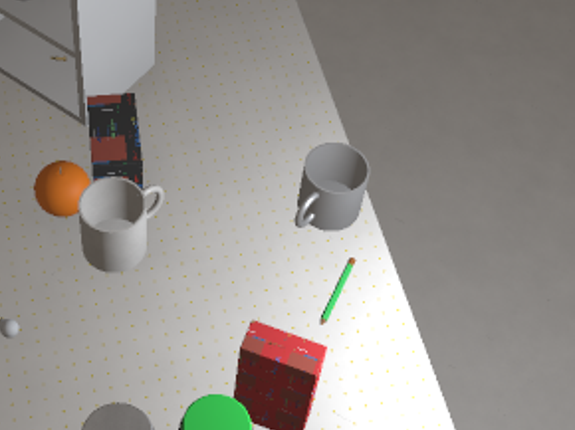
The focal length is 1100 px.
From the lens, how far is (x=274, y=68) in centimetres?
164.0

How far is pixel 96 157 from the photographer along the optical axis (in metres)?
1.41

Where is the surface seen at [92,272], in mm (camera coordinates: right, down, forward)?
(-251, 75, 1406)

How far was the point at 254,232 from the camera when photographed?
1.47 meters

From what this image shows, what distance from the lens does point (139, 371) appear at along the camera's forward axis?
4.376 ft

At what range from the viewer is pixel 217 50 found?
1650mm

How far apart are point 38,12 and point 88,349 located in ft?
1.53

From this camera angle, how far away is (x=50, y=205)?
140.6 centimetres

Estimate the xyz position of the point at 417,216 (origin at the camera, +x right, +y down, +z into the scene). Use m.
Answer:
(0.271, 0.003, 2.355)

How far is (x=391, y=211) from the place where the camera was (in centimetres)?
235.7

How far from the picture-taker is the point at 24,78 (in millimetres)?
1568

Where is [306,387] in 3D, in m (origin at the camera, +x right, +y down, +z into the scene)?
(0.019, 0.185, 1.196)

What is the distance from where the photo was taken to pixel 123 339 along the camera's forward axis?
4.448ft
